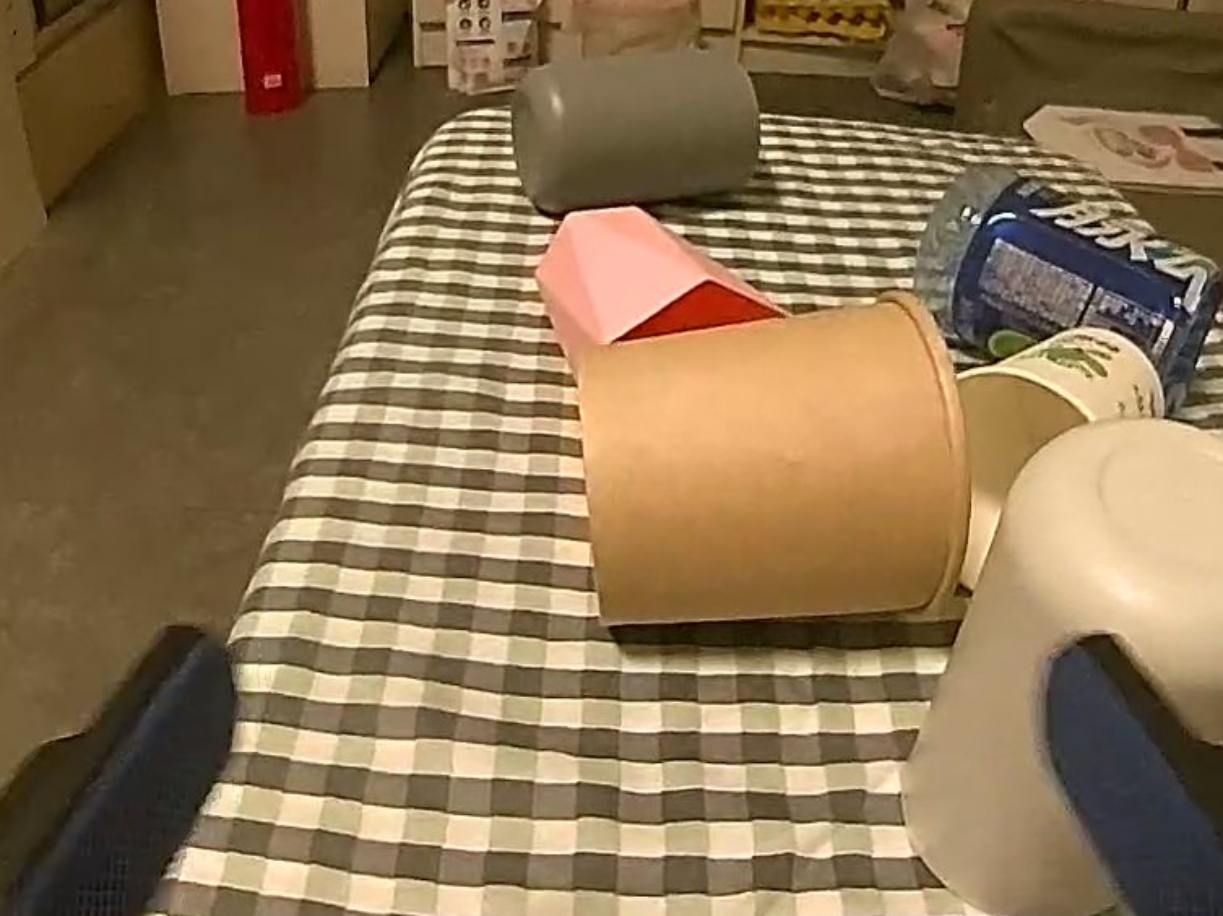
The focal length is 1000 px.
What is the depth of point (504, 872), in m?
0.199
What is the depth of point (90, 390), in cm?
111.4
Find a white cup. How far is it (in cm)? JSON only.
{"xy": [1149, 544], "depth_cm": 15.3}
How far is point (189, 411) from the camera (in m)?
1.099
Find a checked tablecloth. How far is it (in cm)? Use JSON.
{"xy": [611, 871], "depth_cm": 20.0}
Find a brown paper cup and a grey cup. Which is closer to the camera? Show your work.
Brown paper cup: pixel (773, 465), depth ≈ 22.0 cm
Grey cup: pixel (635, 132), depth ≈ 43.1 cm
Comparison: 22.0 < 43.1
Closer to the camera: brown paper cup
